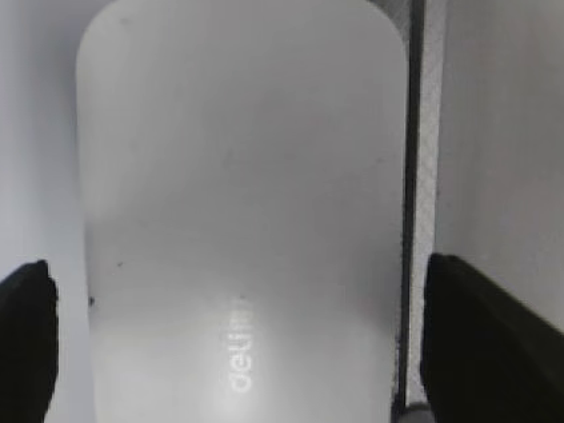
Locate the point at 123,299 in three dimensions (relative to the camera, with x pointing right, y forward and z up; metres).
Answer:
(-0.033, 0.136, -0.018)

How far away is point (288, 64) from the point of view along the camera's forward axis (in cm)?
12.6

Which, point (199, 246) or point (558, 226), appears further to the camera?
point (558, 226)

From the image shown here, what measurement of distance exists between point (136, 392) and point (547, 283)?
0.110m

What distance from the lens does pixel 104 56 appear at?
4.92 inches

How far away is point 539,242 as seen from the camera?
176 mm

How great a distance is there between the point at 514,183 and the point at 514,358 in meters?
0.091

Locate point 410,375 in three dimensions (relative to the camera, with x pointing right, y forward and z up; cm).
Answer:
(3.3, 17.5, -4.2)

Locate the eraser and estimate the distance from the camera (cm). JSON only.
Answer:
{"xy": [242, 228], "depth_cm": 13.3}

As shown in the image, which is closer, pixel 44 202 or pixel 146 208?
pixel 146 208

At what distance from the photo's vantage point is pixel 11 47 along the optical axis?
0.151m

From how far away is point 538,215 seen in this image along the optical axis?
17.3cm

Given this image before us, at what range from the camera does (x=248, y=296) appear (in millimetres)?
136

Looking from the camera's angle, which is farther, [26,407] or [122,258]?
[122,258]

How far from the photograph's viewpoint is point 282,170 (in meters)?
0.131

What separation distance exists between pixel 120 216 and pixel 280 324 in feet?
0.131

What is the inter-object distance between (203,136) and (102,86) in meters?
0.022

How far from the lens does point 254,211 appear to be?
0.132 meters
